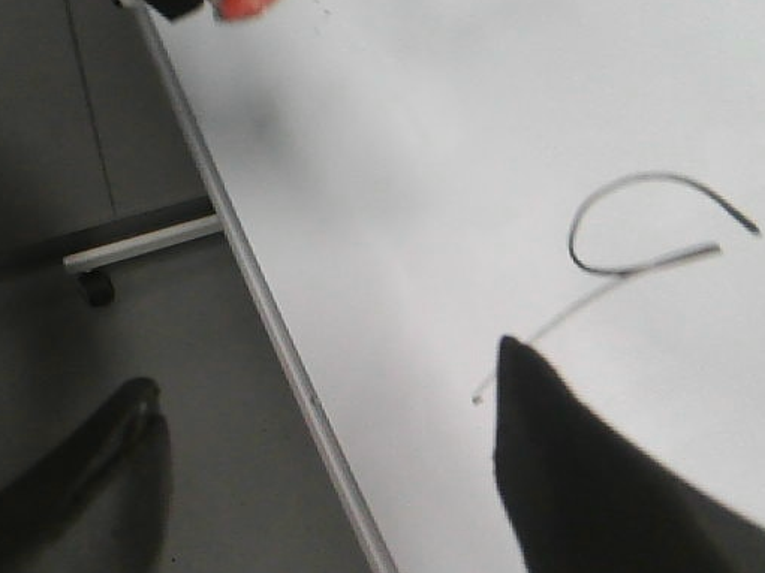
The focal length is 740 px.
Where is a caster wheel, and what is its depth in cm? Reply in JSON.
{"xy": [98, 290], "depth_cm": 133.0}
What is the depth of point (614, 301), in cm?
32.6
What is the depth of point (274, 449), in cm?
119.5
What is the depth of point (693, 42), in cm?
31.1
